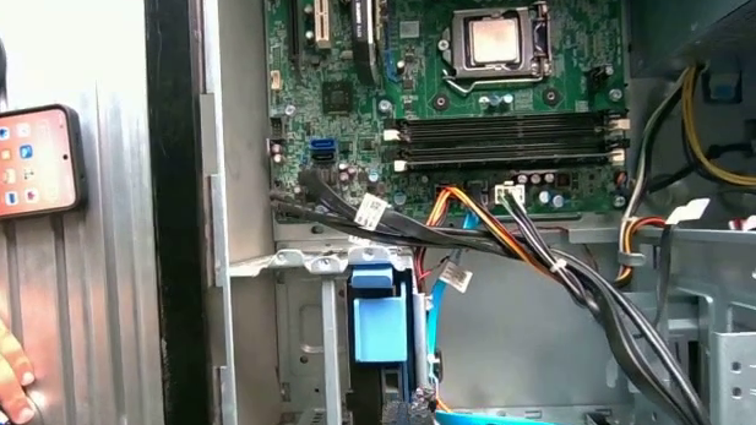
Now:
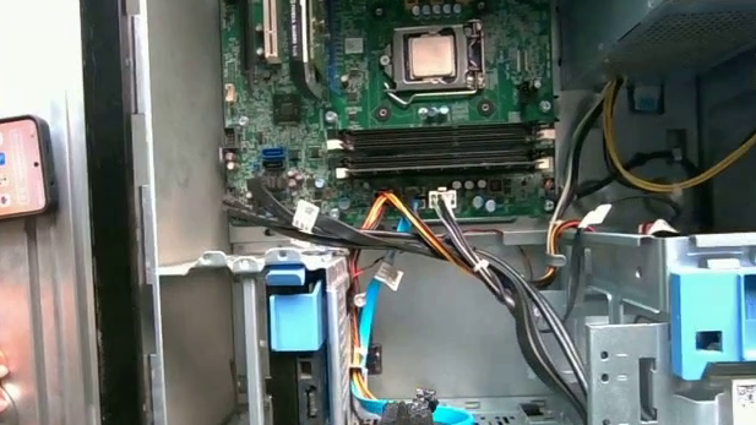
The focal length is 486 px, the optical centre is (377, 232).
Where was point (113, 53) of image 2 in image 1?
[181, 24]
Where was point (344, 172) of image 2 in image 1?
[403, 164]
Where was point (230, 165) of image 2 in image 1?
[277, 158]
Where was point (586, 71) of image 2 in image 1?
[663, 57]
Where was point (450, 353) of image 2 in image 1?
[509, 359]
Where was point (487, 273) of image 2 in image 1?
[565, 274]
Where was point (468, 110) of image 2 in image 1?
[532, 99]
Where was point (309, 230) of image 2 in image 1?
[373, 227]
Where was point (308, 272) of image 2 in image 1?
[395, 273]
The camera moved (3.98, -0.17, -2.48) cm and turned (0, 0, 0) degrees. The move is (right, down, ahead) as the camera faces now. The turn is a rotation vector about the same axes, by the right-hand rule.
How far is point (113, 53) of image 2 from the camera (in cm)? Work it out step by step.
In image 1: (181, 24)
Lens distortion: small
With the camera's turn undone = (181, 24) rotated by (0, 0, 0) degrees = (181, 24)
Disparity in x = 181 - 113 = 68 px
Pixels from centre = 181 - 377 = -196 px
Depth = (focal length * move right - pixels from centre * move ahead) / disparity = (486 * 3.98 - (-196) * (-2.48)) / 68 = (1934.28 - 486.08) / 68 = 1448.2 / 68 = 21.3 cm
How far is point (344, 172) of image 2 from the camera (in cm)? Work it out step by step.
In image 1: (403, 164)
Lens distortion: small
With the camera's turn undone = (403, 164) rotated by (0, 0, 0) degrees = (403, 164)
Disparity in x = 403 - 344 = 59 px
Pixels from centre = 403 - 377 = 26 px
Depth = (focal length * move right - pixels from centre * move ahead) / disparity = (486 * 3.98 - 26 * (-2.48)) / 59 = (1934.28 - (-64.48)) / 59 = 1998.76 / 59 = 33.9 cm
